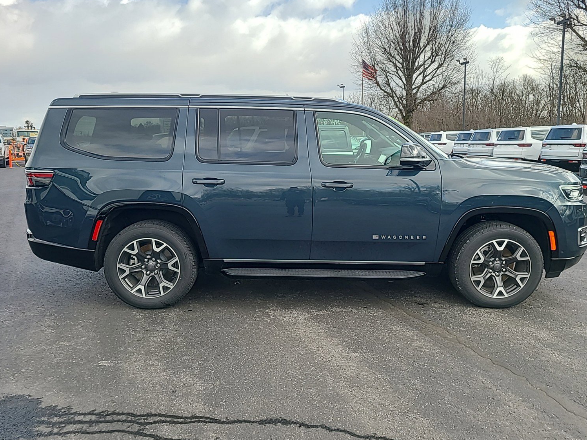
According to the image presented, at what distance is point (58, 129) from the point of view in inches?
177

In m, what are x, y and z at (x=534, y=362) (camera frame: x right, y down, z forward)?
(1.69, 1.00, 3.47)

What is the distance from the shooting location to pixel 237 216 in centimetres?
437

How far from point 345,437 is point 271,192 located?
2253 mm

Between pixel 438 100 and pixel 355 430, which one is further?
pixel 438 100

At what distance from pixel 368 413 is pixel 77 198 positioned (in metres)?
3.10

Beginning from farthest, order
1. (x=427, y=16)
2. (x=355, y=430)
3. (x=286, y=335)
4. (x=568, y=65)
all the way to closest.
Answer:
(x=427, y=16)
(x=568, y=65)
(x=286, y=335)
(x=355, y=430)

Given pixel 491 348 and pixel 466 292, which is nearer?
pixel 491 348

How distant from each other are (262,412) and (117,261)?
227 cm

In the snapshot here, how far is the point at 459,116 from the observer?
44.1 metres

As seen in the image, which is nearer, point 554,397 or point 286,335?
point 554,397

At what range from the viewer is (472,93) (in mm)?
43595

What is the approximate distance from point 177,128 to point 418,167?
217 centimetres

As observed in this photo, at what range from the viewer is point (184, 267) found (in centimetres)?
446

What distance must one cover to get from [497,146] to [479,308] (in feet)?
68.8

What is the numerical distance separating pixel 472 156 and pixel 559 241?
1.35 meters

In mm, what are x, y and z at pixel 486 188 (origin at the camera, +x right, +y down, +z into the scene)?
(1688, -274, 4324)

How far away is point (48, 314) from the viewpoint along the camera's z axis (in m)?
4.45

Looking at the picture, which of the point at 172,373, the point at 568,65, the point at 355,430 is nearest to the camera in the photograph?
the point at 355,430

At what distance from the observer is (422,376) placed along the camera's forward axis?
326 centimetres

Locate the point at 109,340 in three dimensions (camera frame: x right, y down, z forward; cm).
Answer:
(-144, 94, 387)

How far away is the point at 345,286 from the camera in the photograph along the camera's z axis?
5202 mm

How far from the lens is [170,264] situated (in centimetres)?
448
